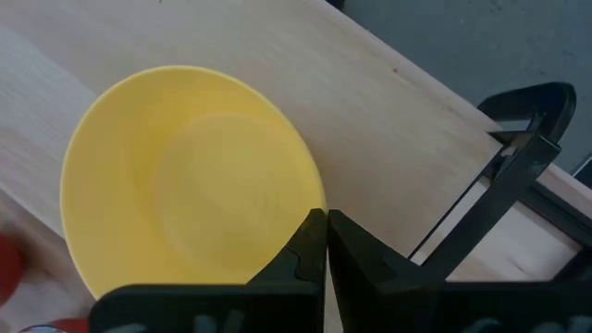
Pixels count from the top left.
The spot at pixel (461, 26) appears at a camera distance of 1046 millimetres.
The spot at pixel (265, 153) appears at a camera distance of 148 millimetres.
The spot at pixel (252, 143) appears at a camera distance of 149 millimetres.
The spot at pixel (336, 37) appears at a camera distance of 151 millimetres.
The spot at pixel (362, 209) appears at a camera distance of 159 millimetres.
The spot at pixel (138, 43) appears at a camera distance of 166 millimetres.
